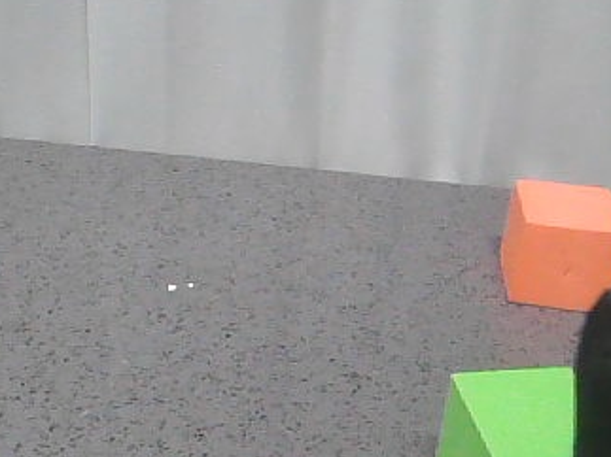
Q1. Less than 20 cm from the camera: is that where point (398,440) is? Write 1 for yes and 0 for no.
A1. 0

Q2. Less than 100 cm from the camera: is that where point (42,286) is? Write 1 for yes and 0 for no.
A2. 1

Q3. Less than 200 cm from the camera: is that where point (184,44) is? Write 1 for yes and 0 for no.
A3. 1

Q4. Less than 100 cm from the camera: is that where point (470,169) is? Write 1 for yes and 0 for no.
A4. 1

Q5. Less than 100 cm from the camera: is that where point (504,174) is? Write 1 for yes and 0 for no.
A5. 1

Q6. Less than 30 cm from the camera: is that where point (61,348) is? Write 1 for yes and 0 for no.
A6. 0

